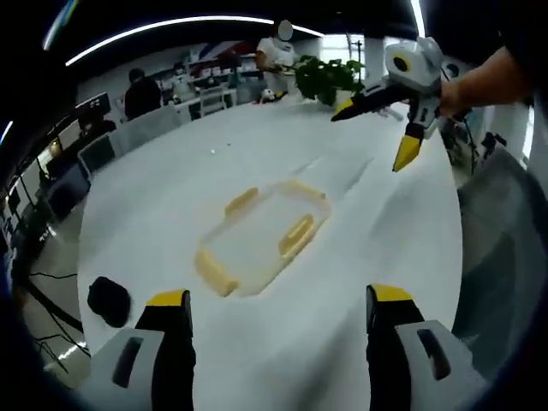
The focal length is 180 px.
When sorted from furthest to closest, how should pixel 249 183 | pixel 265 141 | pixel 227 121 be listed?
pixel 227 121 → pixel 265 141 → pixel 249 183

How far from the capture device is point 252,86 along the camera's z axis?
264.4cm

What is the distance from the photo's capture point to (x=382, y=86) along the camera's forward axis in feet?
0.659

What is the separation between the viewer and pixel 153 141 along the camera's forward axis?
2.274 feet

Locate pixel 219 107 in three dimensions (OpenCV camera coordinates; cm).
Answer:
(-97.6, -162.9, 258.6)

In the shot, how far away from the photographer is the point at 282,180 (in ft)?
1.076

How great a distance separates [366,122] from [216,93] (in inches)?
105.81

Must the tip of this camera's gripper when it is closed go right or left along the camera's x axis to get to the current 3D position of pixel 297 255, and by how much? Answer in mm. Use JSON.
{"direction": "right", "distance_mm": 25}

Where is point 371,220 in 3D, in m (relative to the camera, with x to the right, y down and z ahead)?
(0.134, 0.021, 0.239)

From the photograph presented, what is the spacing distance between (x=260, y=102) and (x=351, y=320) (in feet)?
3.958

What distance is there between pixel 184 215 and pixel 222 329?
0.645ft

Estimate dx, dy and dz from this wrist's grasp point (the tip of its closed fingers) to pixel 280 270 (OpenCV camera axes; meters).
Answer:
(0.005, 0.021, 0.069)

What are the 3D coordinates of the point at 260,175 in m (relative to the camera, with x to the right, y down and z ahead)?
(-0.035, -0.059, 0.348)

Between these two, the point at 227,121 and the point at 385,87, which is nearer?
the point at 385,87

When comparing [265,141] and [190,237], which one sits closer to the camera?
[190,237]

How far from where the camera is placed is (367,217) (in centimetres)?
24.3

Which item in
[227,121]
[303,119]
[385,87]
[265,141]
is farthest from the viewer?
[227,121]

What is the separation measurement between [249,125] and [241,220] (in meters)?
0.495

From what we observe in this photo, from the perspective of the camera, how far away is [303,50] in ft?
13.073

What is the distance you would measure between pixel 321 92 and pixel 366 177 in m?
0.589

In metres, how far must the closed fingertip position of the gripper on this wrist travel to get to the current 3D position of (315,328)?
0.077

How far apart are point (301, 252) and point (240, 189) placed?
0.165 meters

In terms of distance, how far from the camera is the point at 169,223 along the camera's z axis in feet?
0.861

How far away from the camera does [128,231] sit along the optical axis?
0.250 m

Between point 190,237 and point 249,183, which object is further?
point 249,183

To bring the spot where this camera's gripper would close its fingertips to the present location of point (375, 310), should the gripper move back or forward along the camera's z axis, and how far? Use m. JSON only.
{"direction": "back", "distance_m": 0.051}

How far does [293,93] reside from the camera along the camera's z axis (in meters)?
0.968
